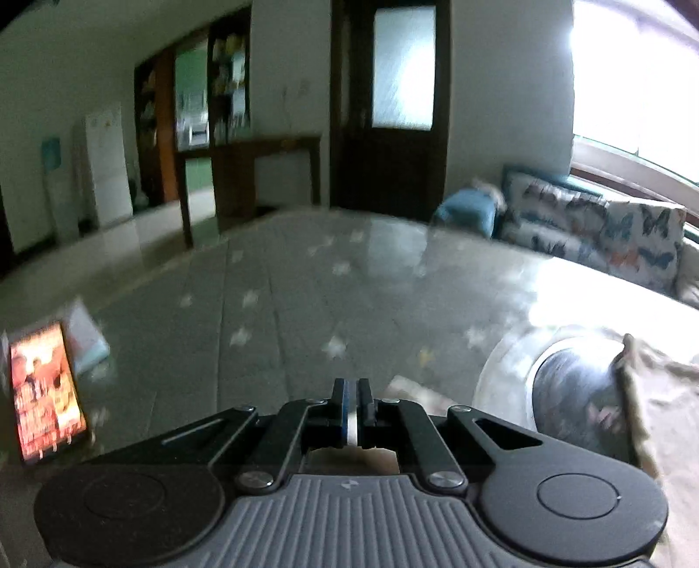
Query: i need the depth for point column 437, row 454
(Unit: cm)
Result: 6.8 centimetres
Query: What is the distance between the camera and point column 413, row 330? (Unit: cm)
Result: 31.4 centimetres
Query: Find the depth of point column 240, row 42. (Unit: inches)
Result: 83.3 inches
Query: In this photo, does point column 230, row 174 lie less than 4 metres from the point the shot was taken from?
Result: yes
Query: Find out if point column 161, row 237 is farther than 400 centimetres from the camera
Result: no
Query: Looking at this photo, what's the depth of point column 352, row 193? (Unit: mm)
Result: 2464 millimetres
